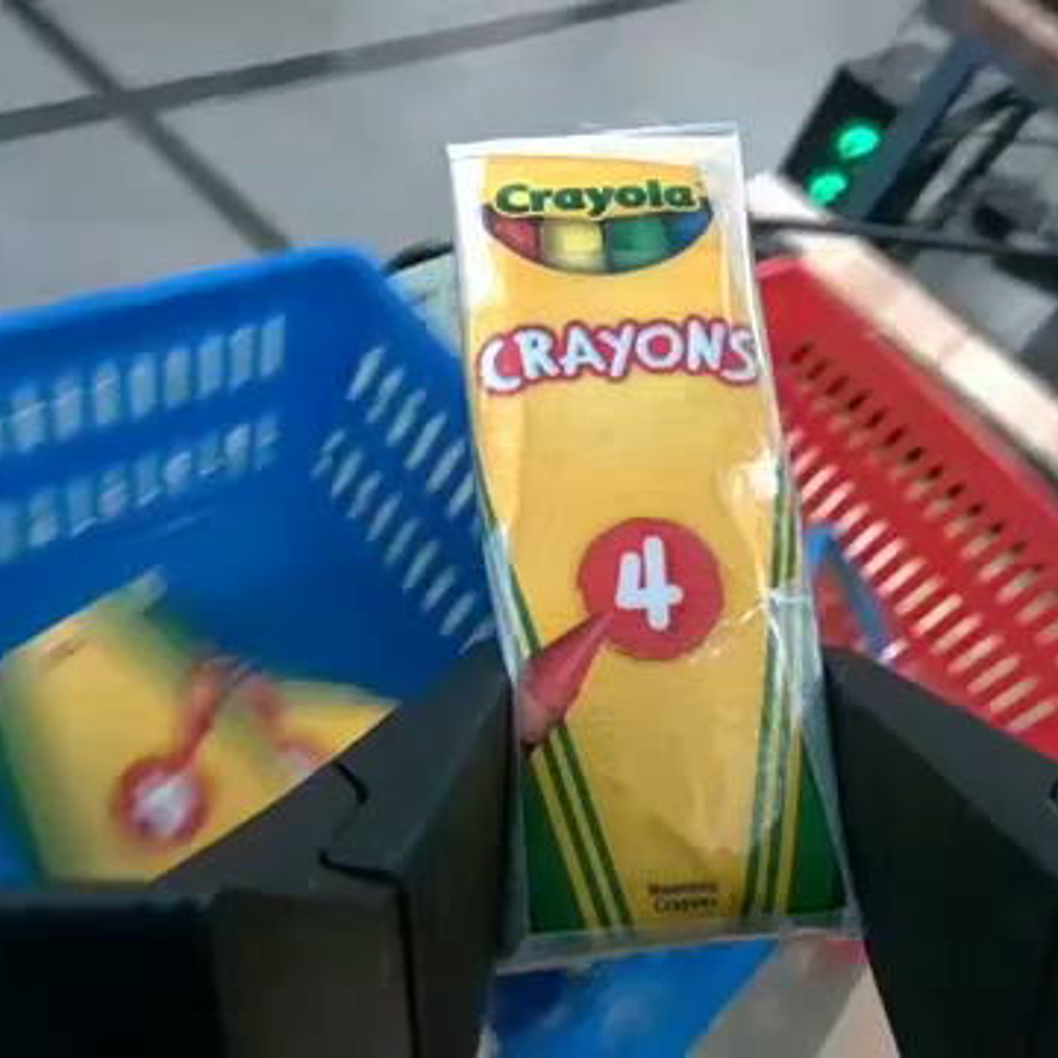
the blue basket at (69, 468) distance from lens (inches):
7.0
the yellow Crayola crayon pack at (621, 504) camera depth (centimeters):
9.8
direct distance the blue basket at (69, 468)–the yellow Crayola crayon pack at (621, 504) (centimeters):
12.8
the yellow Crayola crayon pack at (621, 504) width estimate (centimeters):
3.1
